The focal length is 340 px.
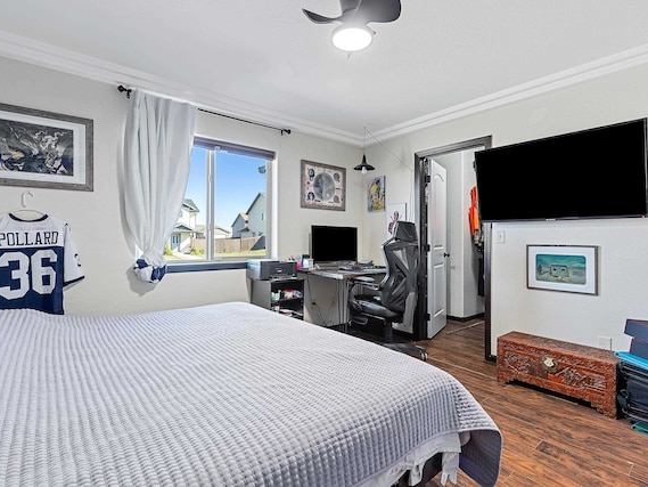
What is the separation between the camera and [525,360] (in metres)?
2.73

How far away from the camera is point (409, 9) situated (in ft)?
6.74

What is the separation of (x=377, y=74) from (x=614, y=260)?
7.86 feet

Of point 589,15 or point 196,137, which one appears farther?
point 196,137

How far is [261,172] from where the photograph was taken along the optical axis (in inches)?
151

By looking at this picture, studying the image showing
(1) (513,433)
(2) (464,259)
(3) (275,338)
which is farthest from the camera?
(2) (464,259)

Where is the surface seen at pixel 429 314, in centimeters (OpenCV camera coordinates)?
(128, 85, 408)

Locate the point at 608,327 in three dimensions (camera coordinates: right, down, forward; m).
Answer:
(2.23, 0.66, 2.67)

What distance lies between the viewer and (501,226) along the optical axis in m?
3.28

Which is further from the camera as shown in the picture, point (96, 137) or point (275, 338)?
point (96, 137)

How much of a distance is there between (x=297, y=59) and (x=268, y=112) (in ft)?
3.47

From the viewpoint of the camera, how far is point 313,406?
1.03m

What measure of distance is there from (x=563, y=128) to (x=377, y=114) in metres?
1.75

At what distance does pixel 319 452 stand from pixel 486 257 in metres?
3.03

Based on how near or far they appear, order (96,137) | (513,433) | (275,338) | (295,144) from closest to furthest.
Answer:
(275,338) < (513,433) < (96,137) < (295,144)

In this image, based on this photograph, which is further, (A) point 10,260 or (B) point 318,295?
(B) point 318,295

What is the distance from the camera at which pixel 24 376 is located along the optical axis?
3.89ft

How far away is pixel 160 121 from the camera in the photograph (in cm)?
291

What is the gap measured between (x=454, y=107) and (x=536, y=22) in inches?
54.2

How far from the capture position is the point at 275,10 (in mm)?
2055

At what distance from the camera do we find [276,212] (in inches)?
150

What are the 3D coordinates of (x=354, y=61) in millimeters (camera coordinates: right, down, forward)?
(240, -1437, 2648)

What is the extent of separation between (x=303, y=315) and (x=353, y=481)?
2863 millimetres
